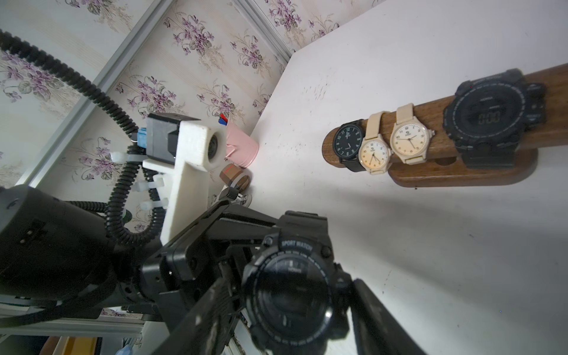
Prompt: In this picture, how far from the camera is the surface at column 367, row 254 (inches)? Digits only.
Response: 10

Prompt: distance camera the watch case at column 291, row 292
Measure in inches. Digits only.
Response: 4

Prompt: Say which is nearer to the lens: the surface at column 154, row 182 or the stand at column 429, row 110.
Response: surface at column 154, row 182

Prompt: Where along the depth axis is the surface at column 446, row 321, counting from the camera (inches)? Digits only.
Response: 7

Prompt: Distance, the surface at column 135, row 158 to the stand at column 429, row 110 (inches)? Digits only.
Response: 10

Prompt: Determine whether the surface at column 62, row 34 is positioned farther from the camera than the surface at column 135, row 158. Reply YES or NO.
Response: YES

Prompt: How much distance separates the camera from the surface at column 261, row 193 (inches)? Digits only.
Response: 19

